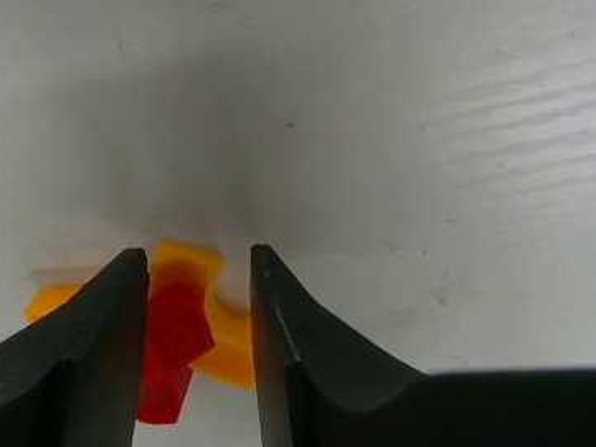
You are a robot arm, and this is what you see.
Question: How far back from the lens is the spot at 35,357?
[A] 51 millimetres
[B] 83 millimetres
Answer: B

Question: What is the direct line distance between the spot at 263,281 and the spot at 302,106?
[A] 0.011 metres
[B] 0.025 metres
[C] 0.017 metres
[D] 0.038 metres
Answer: D

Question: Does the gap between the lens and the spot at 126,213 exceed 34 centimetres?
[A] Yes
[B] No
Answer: B

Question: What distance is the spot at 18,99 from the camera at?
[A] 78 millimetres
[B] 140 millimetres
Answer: B

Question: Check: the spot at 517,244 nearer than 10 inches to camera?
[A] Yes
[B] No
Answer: A

